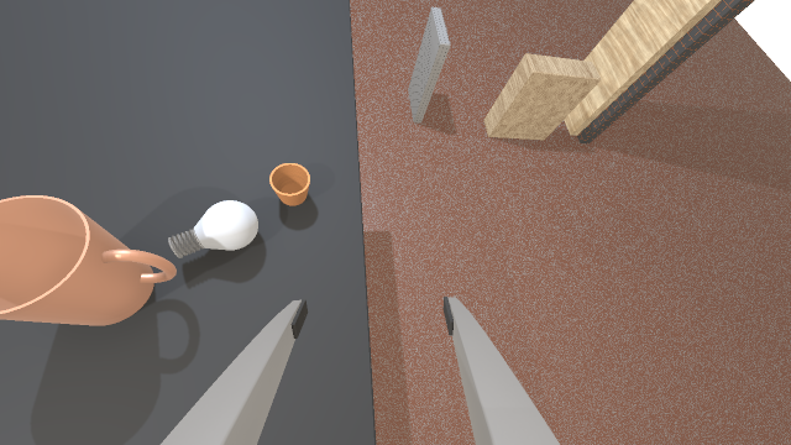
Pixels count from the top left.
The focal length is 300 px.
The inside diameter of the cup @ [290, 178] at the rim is 4.3 cm.
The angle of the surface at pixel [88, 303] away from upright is 4°.
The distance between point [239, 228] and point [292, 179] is 10.8 cm.
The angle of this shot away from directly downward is 28°.
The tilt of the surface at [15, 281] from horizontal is 86°.
